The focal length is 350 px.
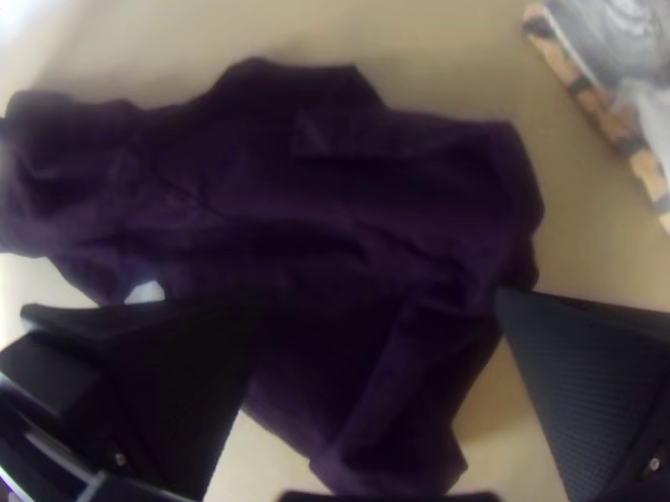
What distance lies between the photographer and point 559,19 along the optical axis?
16.3cm

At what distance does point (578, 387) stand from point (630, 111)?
20.8cm

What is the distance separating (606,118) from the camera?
171 millimetres

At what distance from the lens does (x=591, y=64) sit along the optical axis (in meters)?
0.163

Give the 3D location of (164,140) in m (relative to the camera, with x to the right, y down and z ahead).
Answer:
(-0.114, -0.067, 0.201)

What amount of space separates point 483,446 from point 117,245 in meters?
0.279

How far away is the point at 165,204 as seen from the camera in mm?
204

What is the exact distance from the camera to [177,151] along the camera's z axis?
19.9 cm

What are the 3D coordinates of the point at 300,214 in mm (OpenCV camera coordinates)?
(-18, -19, 183)

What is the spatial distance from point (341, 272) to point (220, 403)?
115 millimetres

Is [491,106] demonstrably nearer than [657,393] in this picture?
No

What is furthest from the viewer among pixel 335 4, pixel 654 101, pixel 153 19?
pixel 153 19

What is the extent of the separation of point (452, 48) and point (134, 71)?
284mm

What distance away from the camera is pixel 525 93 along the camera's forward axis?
19.3 cm

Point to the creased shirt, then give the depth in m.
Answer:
[259,188], 0.184 m

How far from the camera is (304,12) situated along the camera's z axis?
227 mm

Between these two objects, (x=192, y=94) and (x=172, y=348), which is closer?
(x=172, y=348)

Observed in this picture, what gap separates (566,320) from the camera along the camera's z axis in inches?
2.51
